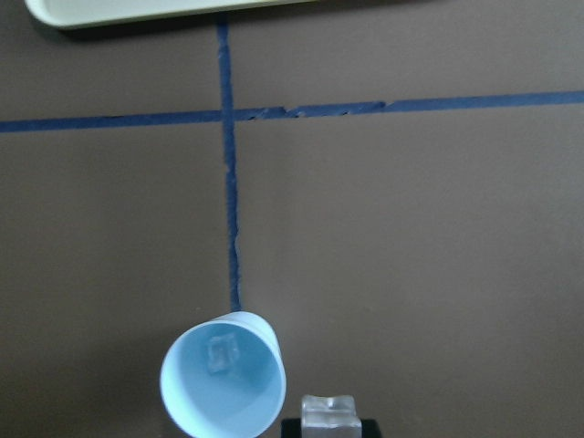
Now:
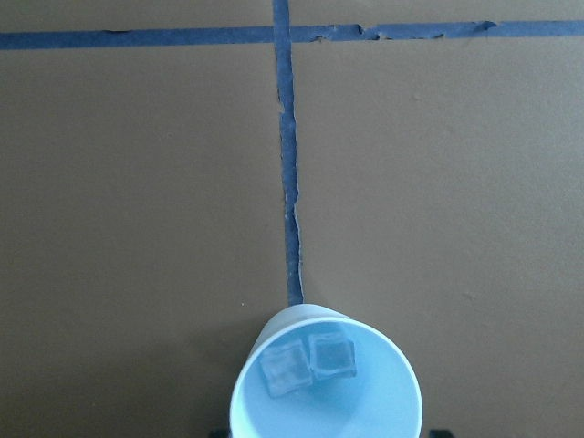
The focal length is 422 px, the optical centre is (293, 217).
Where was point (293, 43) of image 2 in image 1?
[235, 121]
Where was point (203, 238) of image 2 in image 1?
[170, 262]
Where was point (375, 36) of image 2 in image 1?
[296, 114]
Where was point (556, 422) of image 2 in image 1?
[438, 410]
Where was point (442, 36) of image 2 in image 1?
[347, 113]
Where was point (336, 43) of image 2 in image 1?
[267, 120]
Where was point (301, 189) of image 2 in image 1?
[240, 227]
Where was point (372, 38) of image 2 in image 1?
[294, 116]
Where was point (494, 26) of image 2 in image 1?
[388, 104]
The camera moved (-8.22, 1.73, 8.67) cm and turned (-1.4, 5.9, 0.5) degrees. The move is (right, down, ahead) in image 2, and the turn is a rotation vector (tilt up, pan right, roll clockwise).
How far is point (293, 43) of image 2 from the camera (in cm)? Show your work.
Same point in image 1: (235, 121)
Lens distortion: small
Without the rotation = (235, 121) rotated by (1.4, -5.9, -0.5) degrees = (189, 109)
Disparity in x = 189 - 293 = -104 px
Pixels from centre = 189 - 293 = -104 px
Depth = (focal length * move right - pixels from centre * move ahead) / disparity = (422 * (-8.22) - (-104) * 8.67) / (-104) = (-3468.84 - (-901.68)) / (-104) = -2567.16 / (-104) = 24.7 cm
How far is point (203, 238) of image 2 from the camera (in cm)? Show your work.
Same point in image 1: (170, 262)
Lens distortion: small
Without the rotation = (170, 262) rotated by (1.4, -5.9, -0.5) degrees = (122, 254)
Disparity in x = 122 - 203 = -81 px
Pixels from centre = 122 - 293 = -171 px
Depth = (focal length * move right - pixels from centre * move ahead) / disparity = (422 * (-8.22) - (-171) * 8.67) / (-81) = (-3468.84 - (-1482.57)) / (-81) = -1986.27 / (-81) = 24.5 cm
